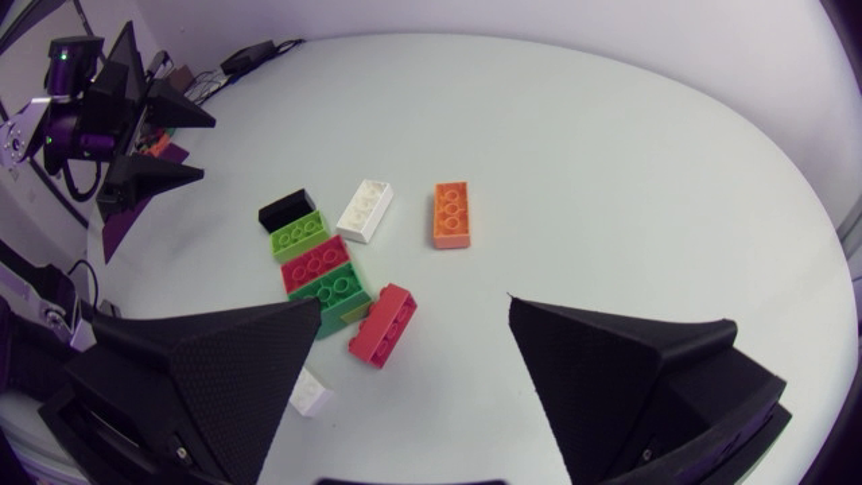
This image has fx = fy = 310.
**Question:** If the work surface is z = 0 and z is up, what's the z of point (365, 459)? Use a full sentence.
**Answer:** Relative to the work surface, the height of point (365, 459) is 0mm.

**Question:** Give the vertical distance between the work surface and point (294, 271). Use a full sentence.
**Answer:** Measured up from the work surface, point (294, 271) is at 40mm.

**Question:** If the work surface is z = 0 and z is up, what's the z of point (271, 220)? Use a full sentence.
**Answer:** Measured up from the work surface, point (271, 220) is at 23mm.

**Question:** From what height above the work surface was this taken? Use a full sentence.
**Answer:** The camera is 239mm above the work surface.

